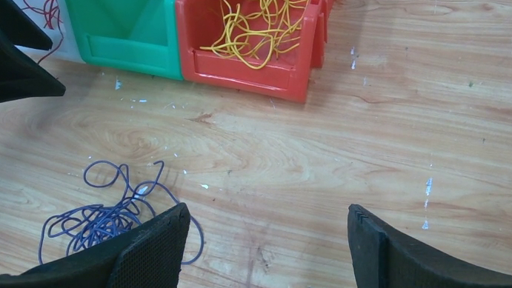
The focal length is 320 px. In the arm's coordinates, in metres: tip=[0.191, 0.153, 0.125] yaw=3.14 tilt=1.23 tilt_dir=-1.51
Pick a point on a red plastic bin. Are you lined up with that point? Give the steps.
Red plastic bin: at (278, 81)
Spot straight below the gripper: (299, 246)
Offset right in the image: about -0.009 m
Offset up in the image: about 0.132 m
Image right, in the arm's axes = (cos(yaw), sin(yaw)) = (cos(3.14), sin(3.14)) = (-1.000, 0.002)
Image up, in the arm's axes = (-sin(yaw), cos(yaw)) = (-0.002, -1.000)
Move = offset right * image right + offset up * image up = -0.009 * (-1.000, 0.002) + 0.132 * (-0.002, -1.000) = (0.009, -0.132) m
Target = tip + move = (0.191, 0.153) + (0.009, -0.132) = (0.200, 0.021) m
Distance to move = sqrt(0.009^2 + (-0.132)^2) = 0.132 m
Lined up (within 0.02 m)? 0.132 >= 0.02, so no
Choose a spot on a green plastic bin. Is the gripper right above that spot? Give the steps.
Green plastic bin: at (124, 24)
Spot straight below the gripper: (299, 246)
Offset right in the image: about -0.191 m
Offset up in the image: about 0.245 m
Image right, in the arm's axes = (cos(yaw), sin(yaw)) = (cos(3.14), sin(3.14)) = (-1.000, 0.002)
Image up, in the arm's axes = (-sin(yaw), cos(yaw)) = (-0.002, -1.000)
Move = offset right * image right + offset up * image up = -0.191 * (-1.000, 0.002) + 0.245 * (-0.002, -1.000) = (0.191, -0.245) m
Target = tip + move = (0.191, 0.153) + (0.191, -0.245) = (0.382, -0.092) m
Distance to move = sqrt(0.191^2 + (-0.245)^2) = 0.311 m
Lined up (within 0.02 m)? 0.311 >= 0.02, so no
